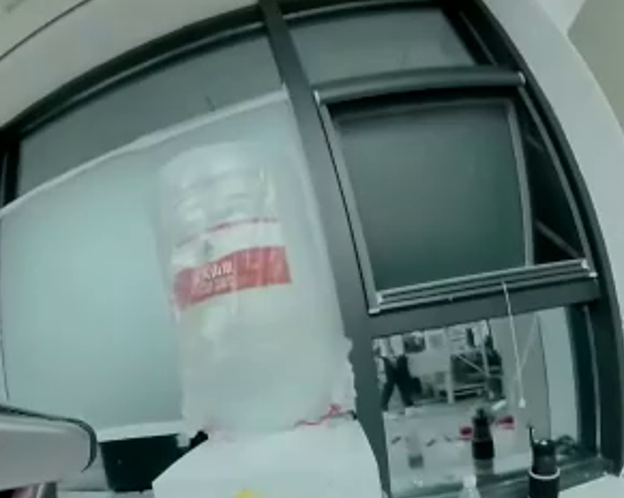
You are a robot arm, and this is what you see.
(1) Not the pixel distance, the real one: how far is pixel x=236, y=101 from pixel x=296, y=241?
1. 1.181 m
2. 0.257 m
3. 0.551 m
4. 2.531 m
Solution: 1
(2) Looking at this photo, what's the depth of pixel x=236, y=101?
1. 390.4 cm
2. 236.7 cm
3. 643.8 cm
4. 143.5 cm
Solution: 4
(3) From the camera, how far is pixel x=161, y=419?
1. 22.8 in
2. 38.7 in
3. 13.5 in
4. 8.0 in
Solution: 2
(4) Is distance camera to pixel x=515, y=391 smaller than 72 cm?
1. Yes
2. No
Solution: 2
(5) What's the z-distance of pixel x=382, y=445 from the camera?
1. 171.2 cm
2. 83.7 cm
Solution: 2
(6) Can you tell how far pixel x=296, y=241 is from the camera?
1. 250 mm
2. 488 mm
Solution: 2
